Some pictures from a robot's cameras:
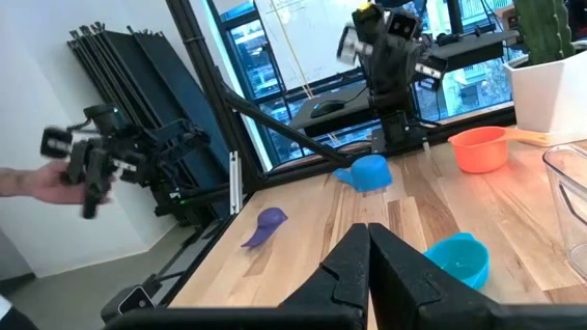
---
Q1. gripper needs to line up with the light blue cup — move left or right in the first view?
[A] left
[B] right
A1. B

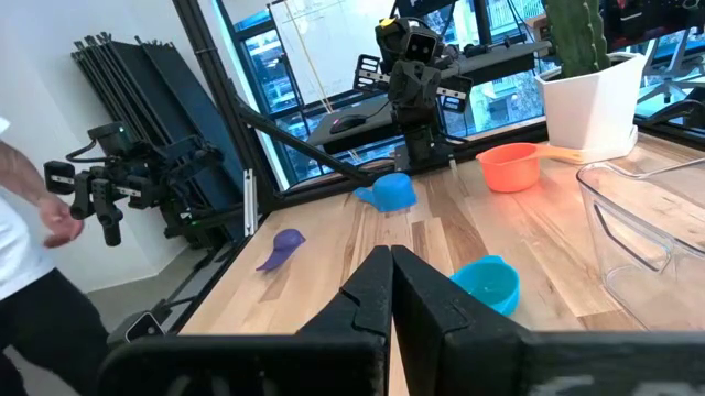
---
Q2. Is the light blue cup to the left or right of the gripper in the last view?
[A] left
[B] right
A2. B

